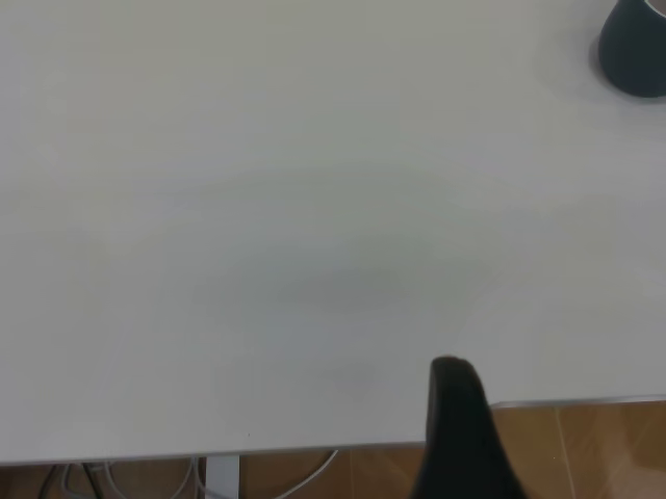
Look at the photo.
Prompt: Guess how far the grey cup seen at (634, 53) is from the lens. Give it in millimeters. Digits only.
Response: 524

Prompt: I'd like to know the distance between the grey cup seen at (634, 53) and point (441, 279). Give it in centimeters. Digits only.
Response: 25.0

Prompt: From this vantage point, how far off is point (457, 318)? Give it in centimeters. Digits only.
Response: 46.2

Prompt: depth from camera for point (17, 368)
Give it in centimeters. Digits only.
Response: 43.8

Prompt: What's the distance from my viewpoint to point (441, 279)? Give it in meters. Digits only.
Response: 0.475

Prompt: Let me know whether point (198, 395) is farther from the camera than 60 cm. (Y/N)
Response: N

